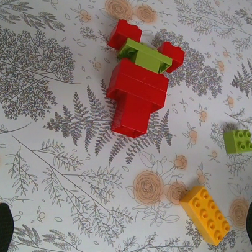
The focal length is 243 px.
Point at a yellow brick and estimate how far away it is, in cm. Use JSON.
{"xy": [206, 213], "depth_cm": 28.6}
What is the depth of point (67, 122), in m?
0.268
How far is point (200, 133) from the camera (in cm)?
33.6
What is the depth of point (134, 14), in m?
0.337
